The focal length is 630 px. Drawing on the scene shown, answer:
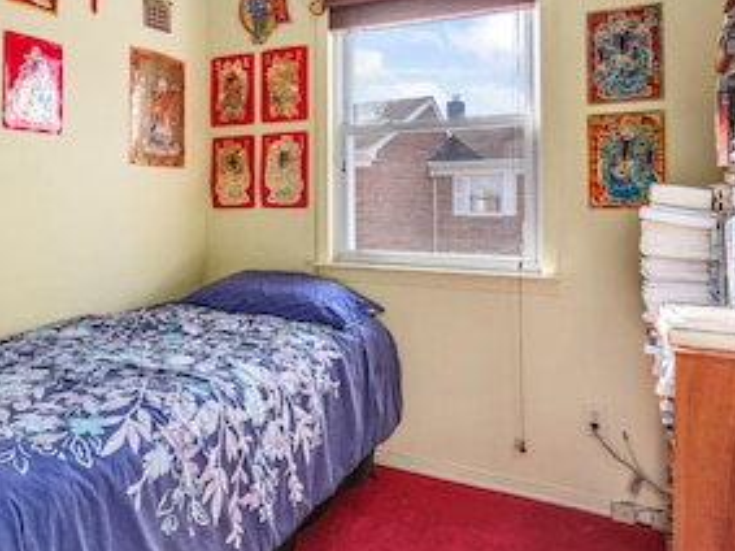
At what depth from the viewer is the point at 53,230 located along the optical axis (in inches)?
95.9

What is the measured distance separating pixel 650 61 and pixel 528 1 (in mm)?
533

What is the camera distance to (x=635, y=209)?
2.57m

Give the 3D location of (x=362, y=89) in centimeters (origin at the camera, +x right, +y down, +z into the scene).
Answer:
(-4, -92, 300)

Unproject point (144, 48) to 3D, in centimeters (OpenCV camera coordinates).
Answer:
(-109, -110, 280)

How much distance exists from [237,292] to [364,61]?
1272 mm

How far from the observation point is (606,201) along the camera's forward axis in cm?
260

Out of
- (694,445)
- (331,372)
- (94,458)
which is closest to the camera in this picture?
(94,458)

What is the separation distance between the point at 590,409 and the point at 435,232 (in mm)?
947

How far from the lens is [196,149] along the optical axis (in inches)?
127

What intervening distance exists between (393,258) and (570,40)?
1205mm

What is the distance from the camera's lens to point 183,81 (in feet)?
10.1

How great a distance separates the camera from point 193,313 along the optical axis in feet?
8.79

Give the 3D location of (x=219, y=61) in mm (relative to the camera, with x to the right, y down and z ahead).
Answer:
(-810, -1162, 3182)

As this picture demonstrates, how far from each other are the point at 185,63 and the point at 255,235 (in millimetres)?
975

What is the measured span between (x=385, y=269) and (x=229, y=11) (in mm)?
1597

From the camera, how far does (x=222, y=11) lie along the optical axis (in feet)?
10.3

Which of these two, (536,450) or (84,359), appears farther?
(536,450)

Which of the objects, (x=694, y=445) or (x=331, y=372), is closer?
(x=694, y=445)

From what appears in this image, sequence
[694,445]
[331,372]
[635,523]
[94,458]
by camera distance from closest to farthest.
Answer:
1. [94,458]
2. [694,445]
3. [331,372]
4. [635,523]

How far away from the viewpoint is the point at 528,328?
2.77 meters

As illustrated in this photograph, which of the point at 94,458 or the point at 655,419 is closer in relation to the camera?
the point at 94,458

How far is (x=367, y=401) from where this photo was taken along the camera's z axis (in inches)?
98.7
